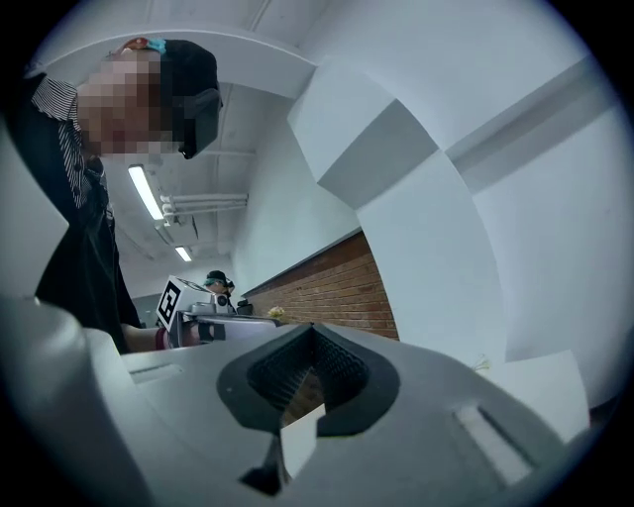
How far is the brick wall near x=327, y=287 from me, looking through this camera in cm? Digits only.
120.7

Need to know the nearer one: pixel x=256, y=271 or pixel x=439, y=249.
pixel x=439, y=249

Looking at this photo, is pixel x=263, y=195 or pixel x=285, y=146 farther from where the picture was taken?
pixel x=263, y=195

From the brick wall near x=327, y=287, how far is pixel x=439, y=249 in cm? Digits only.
91.4

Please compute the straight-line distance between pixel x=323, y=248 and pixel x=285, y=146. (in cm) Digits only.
95.3

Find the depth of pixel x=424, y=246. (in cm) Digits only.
43.3

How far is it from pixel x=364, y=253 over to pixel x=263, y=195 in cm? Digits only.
136.9

